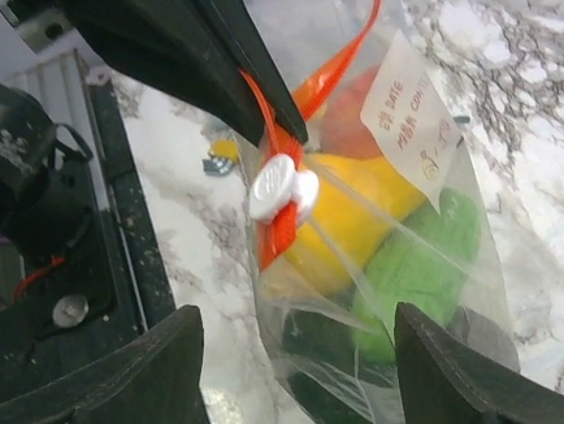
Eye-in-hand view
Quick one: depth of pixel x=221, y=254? About 41.2 centimeters.
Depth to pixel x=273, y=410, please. About 32.4 centimeters.
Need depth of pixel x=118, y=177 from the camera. About 50.5 centimeters.
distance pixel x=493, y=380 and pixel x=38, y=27 About 17.4 centimeters.
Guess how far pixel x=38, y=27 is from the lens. About 17.8 centimeters.
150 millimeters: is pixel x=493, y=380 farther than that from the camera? No.
